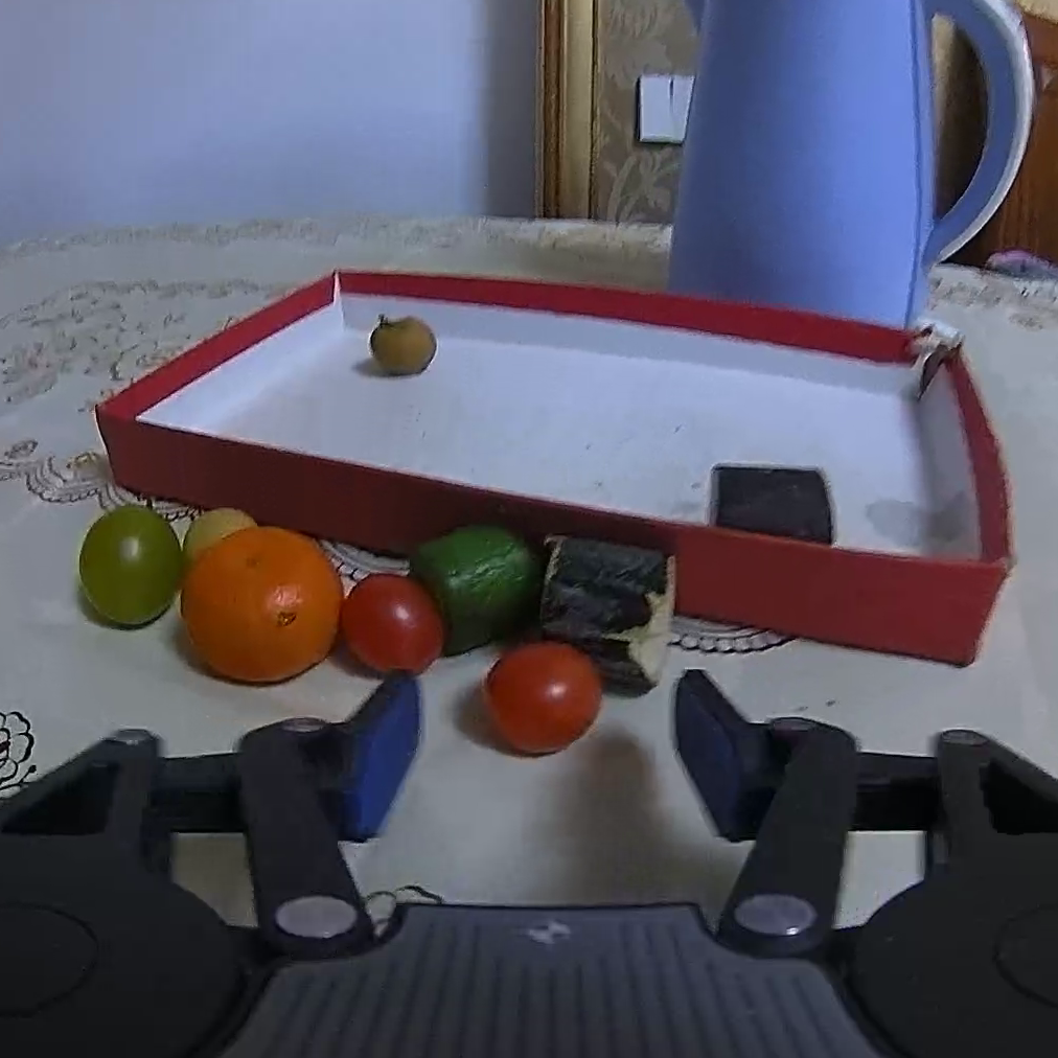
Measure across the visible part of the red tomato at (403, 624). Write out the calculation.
True size ~ 2.6 cm
Edges: (341, 624), (441, 624)
Size in pixels = 441 - 341 = 100 px
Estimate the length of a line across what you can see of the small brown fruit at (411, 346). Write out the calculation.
True size ~ 3.0 cm
Edges: (370, 346), (435, 346)
Size in pixels = 435 - 370 = 65 px
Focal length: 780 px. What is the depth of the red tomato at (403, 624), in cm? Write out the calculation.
Distance from the camera = focal length * true size / size in pixels = 780 * 2.6 / 100 = 20.3 cm
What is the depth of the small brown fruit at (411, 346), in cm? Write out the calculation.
Distance from the camera = focal length * true size / size in pixels = 780 * 3.0 / 65 = 36.0 cm
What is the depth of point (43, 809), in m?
0.07
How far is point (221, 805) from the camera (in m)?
0.08
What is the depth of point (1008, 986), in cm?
4.3
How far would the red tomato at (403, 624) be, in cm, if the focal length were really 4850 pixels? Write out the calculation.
Distance from the camera = focal length * true size / size in pixels = 4850 * 2.6 / 100 = 126.1 cm
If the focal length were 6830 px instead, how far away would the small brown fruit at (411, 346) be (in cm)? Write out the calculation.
Distance from the camera = focal length * true size / size in pixels = 6830 * 3.0 / 65 = 315.2 cm
